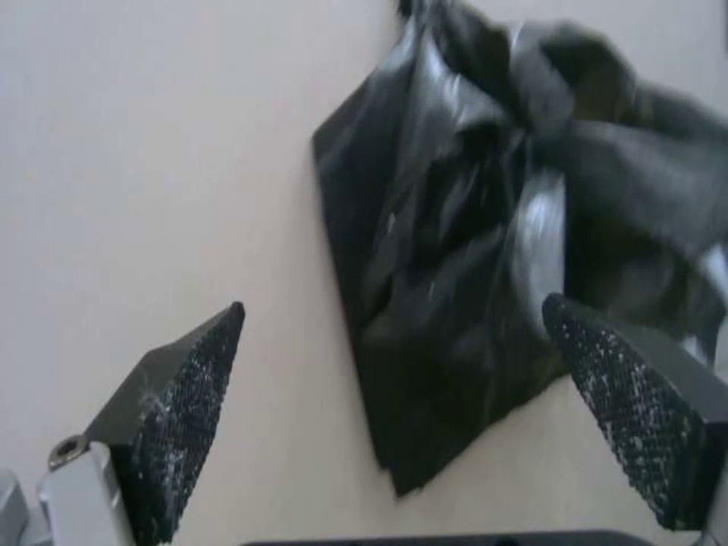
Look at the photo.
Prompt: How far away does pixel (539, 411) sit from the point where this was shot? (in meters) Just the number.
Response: 0.511

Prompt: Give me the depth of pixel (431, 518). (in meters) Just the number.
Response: 0.483

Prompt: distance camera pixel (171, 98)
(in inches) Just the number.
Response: 12.1

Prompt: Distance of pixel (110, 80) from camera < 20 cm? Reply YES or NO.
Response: NO

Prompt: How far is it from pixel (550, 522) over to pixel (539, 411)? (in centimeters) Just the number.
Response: 14.5

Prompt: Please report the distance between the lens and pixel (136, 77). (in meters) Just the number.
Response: 0.298

